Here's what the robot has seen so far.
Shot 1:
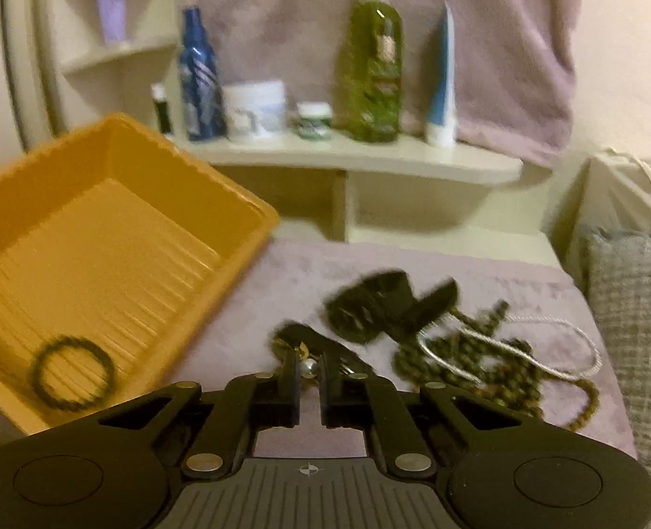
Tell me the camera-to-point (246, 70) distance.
Roughly 0.330 m from the viewpoint.
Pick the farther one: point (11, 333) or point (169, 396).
It would be point (11, 333).
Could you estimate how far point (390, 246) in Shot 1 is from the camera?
The depth is 0.339 m.
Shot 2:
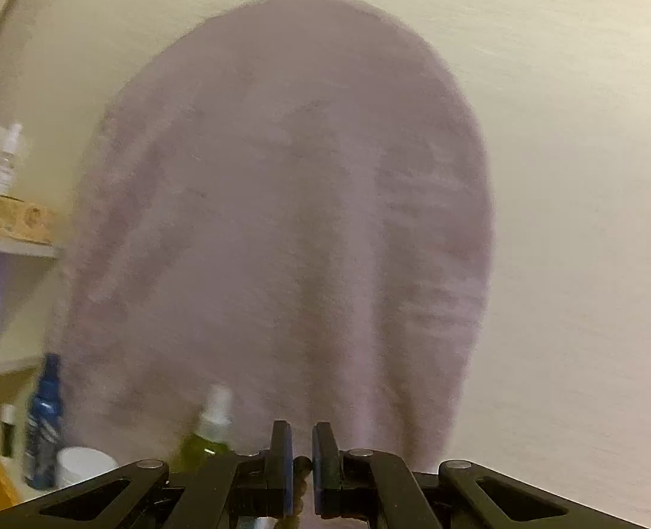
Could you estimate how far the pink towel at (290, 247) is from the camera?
The pink towel at (290, 247) sits about 0.391 m away.
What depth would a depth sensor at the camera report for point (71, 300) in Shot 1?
Estimated at 0.226 m.
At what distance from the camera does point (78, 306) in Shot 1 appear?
Maybe 0.227 m.
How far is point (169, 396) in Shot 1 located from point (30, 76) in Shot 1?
Around 0.593 m, point to point.
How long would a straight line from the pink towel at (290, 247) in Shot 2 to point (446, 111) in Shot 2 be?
It comes to 0.192 m.
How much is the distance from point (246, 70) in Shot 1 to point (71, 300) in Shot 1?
It's about 0.280 m.
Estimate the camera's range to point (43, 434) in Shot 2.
It's roughly 0.359 m from the lens.
